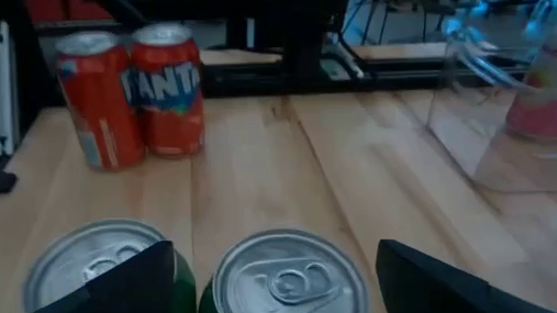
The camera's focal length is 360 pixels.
Using the gripper's own axes, the move from the fingertips to the red soda can seen at (544, 114) is 32.6 centimetres right, 0.1 centimetres up and 29.6 centimetres forward.
The lateral move that lines the hand up with the green can seen at (100, 245) is 6.3 centimetres left.
Measured along the approach axis, the fingertips are short of the green can seen at (100, 245) by 2.9 centimetres.
